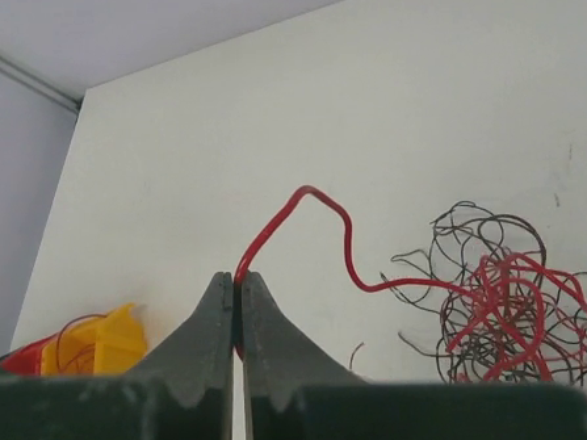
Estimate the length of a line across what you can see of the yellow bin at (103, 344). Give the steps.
Real span ≈ 13.8 cm
Edges: (41, 366), (143, 332)
Span in pixels = √((143 − 41)² + (366 − 332)²) = 108 px
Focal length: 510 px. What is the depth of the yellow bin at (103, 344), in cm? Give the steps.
Depth = focal length × real span ÷ span in pixels = 510 × 13.8 ÷ 108 = 65.2 cm
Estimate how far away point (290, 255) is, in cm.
58.3
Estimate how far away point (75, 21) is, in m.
0.80
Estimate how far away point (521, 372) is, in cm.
40.8
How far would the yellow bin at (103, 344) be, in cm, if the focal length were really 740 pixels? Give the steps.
Depth = focal length × real span ÷ span in pixels = 740 × 13.8 ÷ 108 = 94.6 cm
